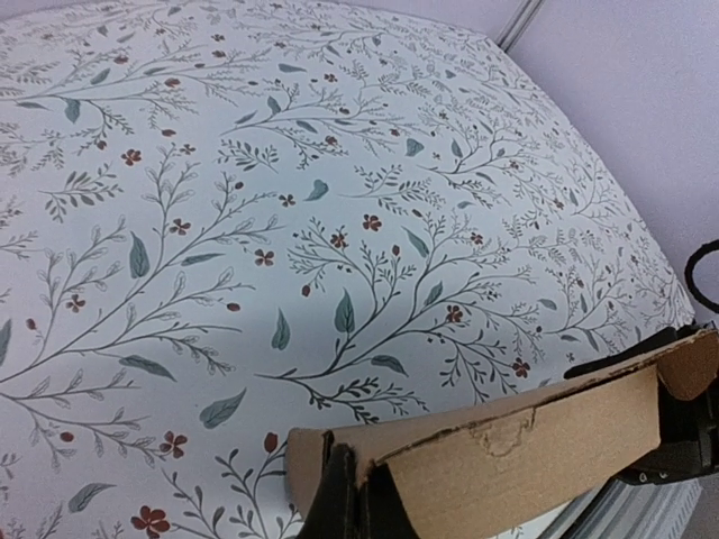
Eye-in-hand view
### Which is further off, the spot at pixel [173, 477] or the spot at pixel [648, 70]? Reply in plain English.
My answer is the spot at pixel [648, 70].

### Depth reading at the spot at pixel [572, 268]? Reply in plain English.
The depth is 37.4 centimetres.

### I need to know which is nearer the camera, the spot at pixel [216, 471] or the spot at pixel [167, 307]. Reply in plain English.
Should be the spot at pixel [216, 471].

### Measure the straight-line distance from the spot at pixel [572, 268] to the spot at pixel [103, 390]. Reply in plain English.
Looks like 43.1 centimetres.

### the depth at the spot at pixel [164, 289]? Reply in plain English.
Close to 21.7 centimetres.

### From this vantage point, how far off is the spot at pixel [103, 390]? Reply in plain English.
I'd say 17.3 centimetres.

